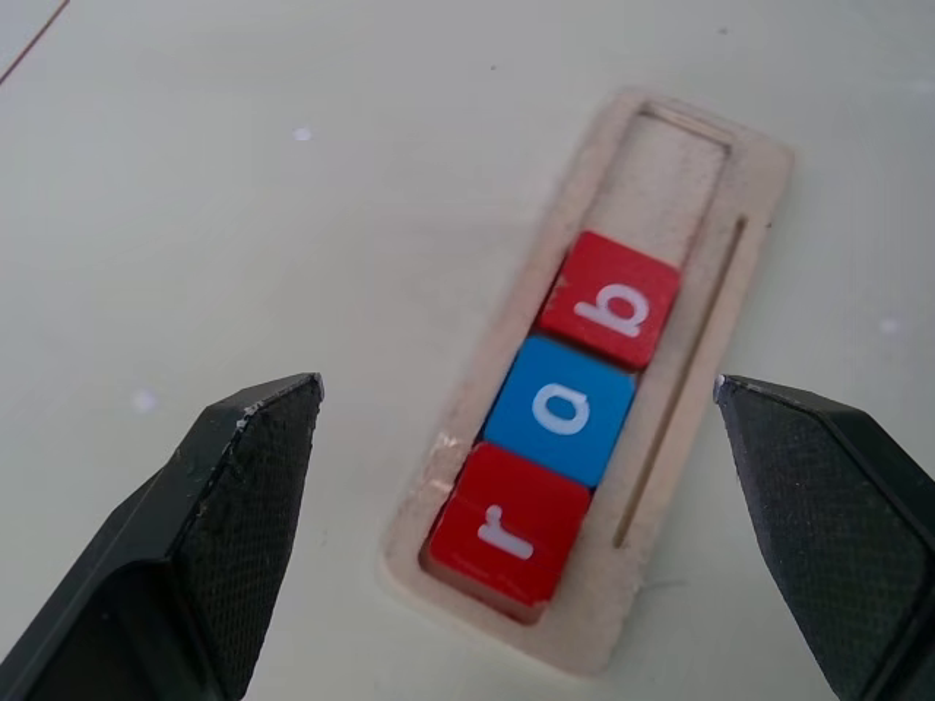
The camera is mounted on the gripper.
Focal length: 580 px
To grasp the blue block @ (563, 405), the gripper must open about 3.1 centimetres.
